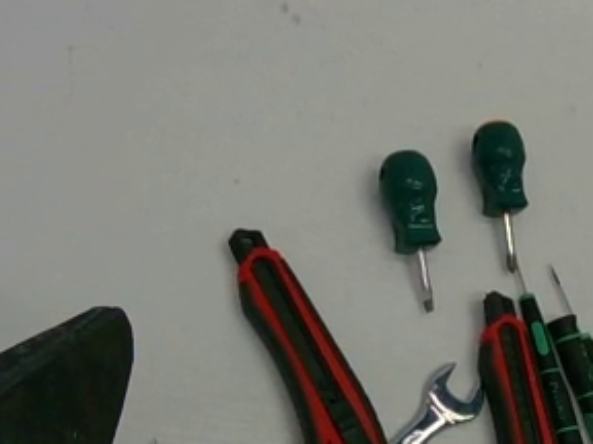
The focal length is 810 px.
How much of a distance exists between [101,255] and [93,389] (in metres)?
0.299

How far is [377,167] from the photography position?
495mm

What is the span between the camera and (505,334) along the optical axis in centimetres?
44.8

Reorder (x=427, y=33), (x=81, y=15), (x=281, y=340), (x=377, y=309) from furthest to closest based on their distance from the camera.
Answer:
1. (x=427, y=33)
2. (x=81, y=15)
3. (x=377, y=309)
4. (x=281, y=340)

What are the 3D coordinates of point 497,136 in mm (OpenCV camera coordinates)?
(126, -53, 492)

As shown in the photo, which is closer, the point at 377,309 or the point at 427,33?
the point at 377,309

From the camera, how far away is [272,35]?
0.519m

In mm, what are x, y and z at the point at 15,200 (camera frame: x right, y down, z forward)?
(-142, -11, 432)

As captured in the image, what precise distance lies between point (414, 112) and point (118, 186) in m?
0.193

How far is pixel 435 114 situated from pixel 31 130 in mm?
244

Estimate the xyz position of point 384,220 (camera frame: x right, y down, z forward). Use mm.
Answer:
(53, -1, 479)

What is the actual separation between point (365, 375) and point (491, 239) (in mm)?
125

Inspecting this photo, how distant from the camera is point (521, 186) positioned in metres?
0.490

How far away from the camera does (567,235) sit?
19.98 inches

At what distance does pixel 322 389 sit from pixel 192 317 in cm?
7.8

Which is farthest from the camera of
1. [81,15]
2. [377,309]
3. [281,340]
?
[81,15]

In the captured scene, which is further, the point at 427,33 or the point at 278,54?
the point at 427,33

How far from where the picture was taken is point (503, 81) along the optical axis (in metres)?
0.552

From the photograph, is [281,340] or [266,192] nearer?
[281,340]

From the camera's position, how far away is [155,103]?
47.7cm

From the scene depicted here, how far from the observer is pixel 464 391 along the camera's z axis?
44.2cm

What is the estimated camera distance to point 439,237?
1.510ft

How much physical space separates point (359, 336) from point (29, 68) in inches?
9.26
